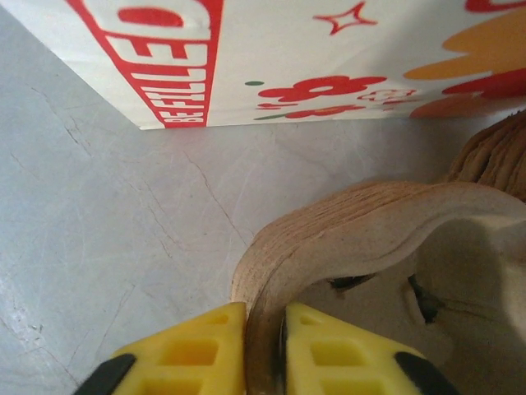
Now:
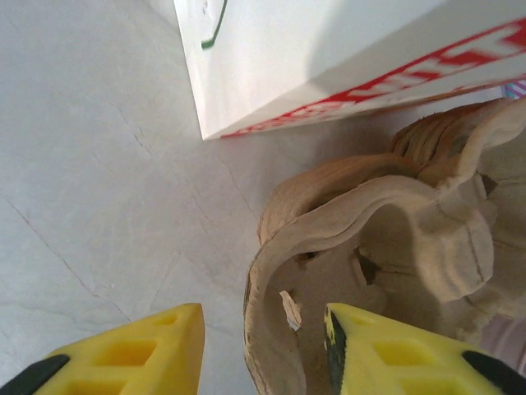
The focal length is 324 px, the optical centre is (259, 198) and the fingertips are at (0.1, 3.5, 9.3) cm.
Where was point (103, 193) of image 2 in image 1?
[28, 207]
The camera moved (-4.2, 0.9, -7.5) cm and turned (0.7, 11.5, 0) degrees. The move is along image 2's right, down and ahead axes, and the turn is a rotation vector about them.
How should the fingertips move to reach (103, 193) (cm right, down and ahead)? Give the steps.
Match in image 1: (28, 207)
Lens distortion: small
With the camera's turn undone = (28, 207) rotated by (-0.7, -11.5, 0) degrees = (-88, 213)
Disparity in x = -88 - 103 = -191 px
Pixels from centre = -88 - 259 = -347 px
Depth = (focal length · move right - pixels from centre · move ahead) / disparity = (324 · (-4.2) - (-347) · (-7.5)) / (-191) = (-1360.8 - 2602.5) / (-191) = -3963.3 / (-191) = 20.8 cm
Right of the camera = (x - centre x) · depth / focal length = (103 - 259) · 20.8 / 324 = -10.0 cm
Down from the camera = (y - centre y) · depth / focal length = (193 - 198) · 20.8 / 324 = -0.3 cm
From the fingertips = (right, down, depth) - fingertips = (-10.0, -0.3, 20.8) - (0.1, 3.5, 9.3) = (-10.1, -3.8, 11.5) cm
Between the fingers? no
